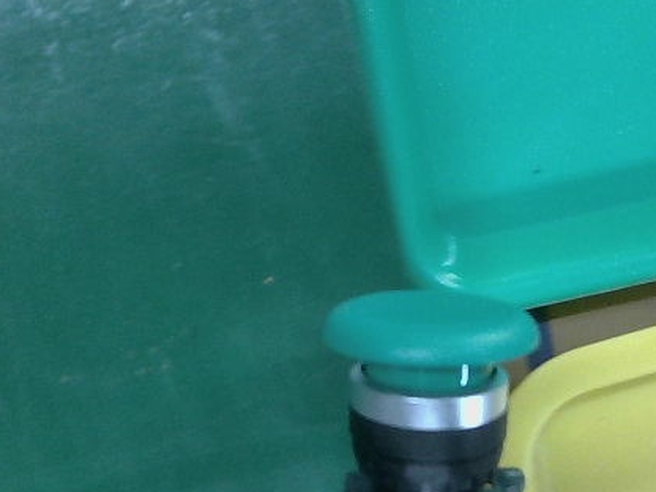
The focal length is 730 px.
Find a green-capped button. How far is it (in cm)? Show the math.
Pixel: (420, 339)
Opposite edges: (327, 342), (536, 342)
Span in pixels = 536 - 327 = 209 px
Actual span ≈ 3.9 cm
Depth = focal length * actual span / span in pixels = 730 * 3.9 / 209 = 13.6 cm
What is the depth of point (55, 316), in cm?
16.6
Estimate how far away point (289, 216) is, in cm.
16.5
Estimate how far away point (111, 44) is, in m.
0.155
